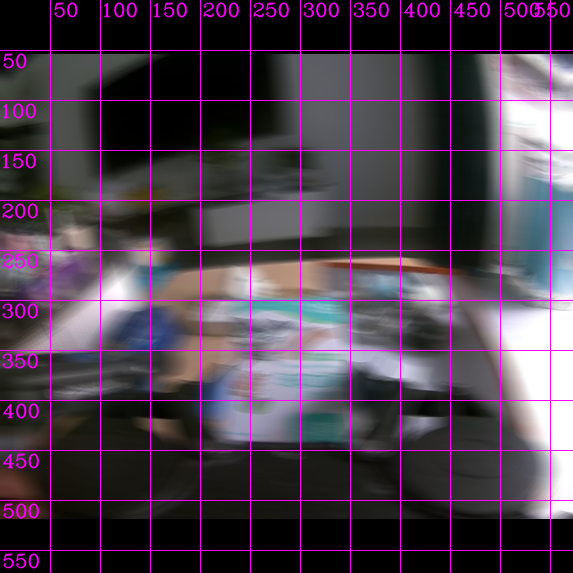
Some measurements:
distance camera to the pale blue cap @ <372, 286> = 36 centimetres
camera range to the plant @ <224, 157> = 124 centimetres
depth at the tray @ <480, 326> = 26 centimetres
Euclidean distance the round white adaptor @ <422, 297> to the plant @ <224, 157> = 132 centimetres
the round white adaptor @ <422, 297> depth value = 31 centimetres
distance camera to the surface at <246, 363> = 13 centimetres
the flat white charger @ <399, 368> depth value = 25 centimetres
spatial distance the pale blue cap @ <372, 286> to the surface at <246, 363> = 27 centimetres
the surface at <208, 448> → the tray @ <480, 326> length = 32 centimetres
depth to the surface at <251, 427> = 11 centimetres
